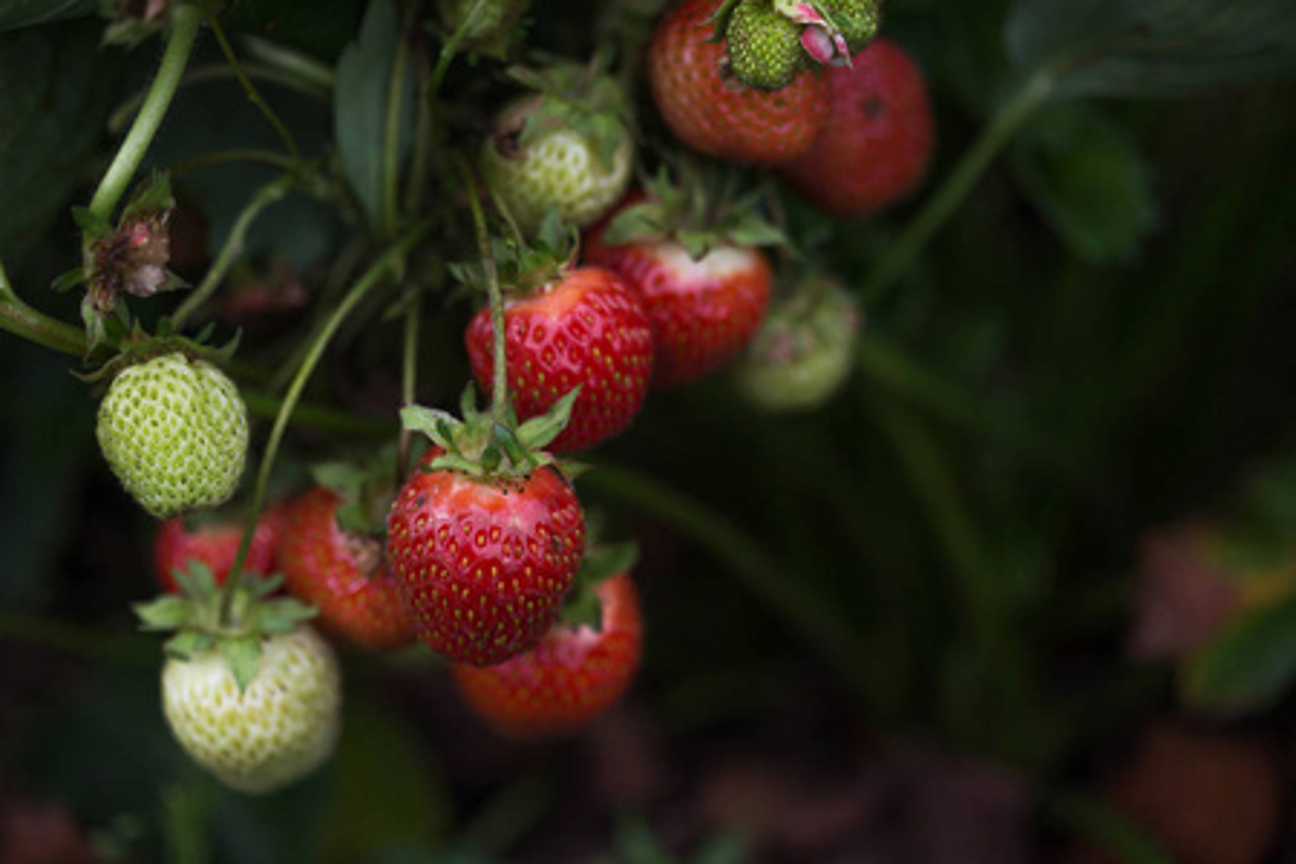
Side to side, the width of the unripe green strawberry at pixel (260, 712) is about 3 centimetres.
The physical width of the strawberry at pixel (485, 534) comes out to 3 centimetres.
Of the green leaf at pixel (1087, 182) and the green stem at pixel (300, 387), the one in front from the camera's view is the green stem.
